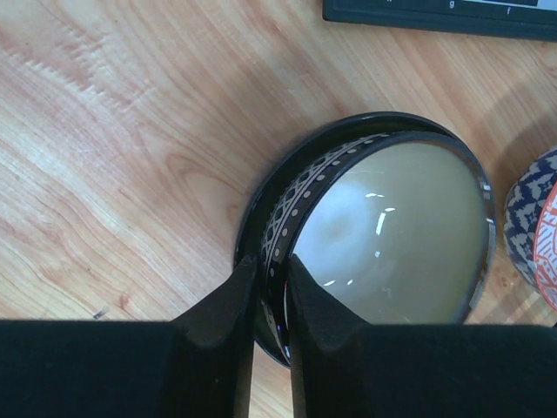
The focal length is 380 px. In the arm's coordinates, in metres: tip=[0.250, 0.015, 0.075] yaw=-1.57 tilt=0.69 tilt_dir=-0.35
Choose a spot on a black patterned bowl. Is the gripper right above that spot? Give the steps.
Black patterned bowl: pixel (280, 211)
Spot straight below the gripper: (255, 239)
Offset right in the picture: about 0.000 m
Offset up in the picture: about 0.022 m
Picture right, in the arm's axes = (cos(yaw), sin(yaw)) = (cos(-1.57), sin(-1.57)) = (0.001, -1.000)
Picture up, in the arm's axes = (-sin(yaw), cos(yaw)) = (1.000, 0.001)
Move = offset right * picture right + offset up * picture up = 0.000 * (0.001, -1.000) + 0.022 * (1.000, 0.001) = (0.022, 0.000) m
Goal = tip + move = (0.250, 0.015) + (0.022, 0.000) = (0.272, 0.015) m
Length of the move = sqrt(0.022^2 + 0.000^2) = 0.022 m
Lined up (within 0.02 m)? 0.022 >= 0.02, so no
